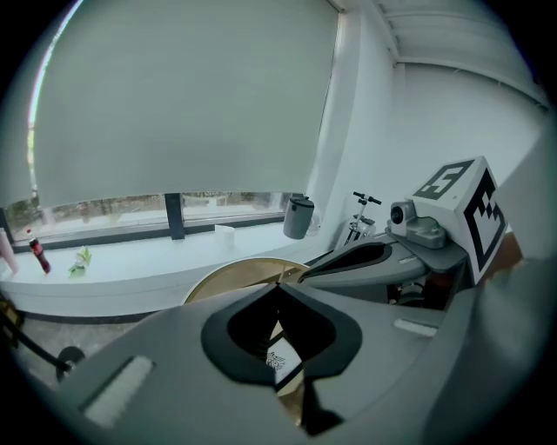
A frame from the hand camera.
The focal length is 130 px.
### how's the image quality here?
It's a bit soft, with strong fisheye distortion and dark corners.

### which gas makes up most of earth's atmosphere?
nitrogen

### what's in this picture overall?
A fisheye view past a grey gripper toward a window with a lowered blind, with a few items along the sill and a second device carrying a black-and-white marker cube at the right.

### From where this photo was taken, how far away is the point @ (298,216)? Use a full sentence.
The distance from the camera to the point @ (298,216) is 94.0 cm.

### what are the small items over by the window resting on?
a white window ledge

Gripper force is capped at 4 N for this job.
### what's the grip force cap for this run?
The gripper force is capped at 4 N.

